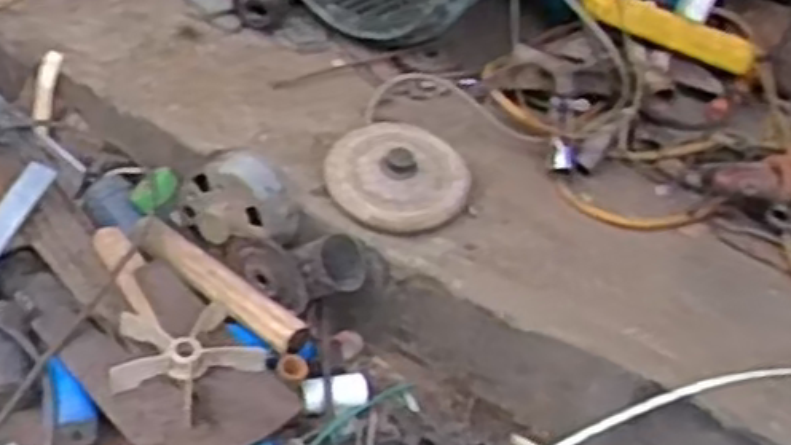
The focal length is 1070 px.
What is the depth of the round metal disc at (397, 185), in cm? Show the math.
Edges: (323, 178), (472, 178)
Actual size ~ 14.9 cm
Apparent size = 472 - 323 = 149 px
Distance = focal length * actual size / apparent size = 1070 * 14.9 / 149 = 107.0 cm
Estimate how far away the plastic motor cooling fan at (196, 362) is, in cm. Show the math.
Edges: (110, 368), (267, 367)
Actual size ~ 14.4 cm
Apparent size = sqrt((267 - 110)**2 + (368 - 367)**2) = 157 px
Distance = focal length * actual size / apparent size = 1070 * 14.4 / 157 = 98.1 cm
